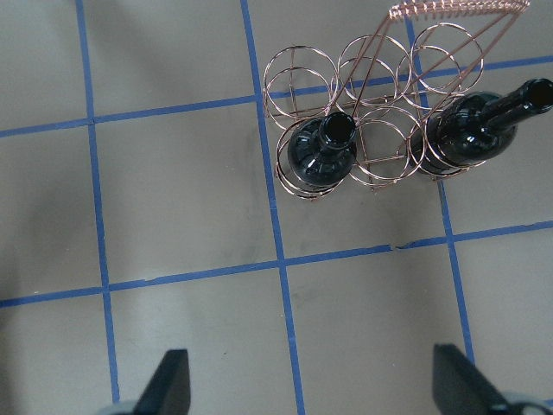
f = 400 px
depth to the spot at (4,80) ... 57.5 centimeters
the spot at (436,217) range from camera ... 56.2 centimeters
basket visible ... yes
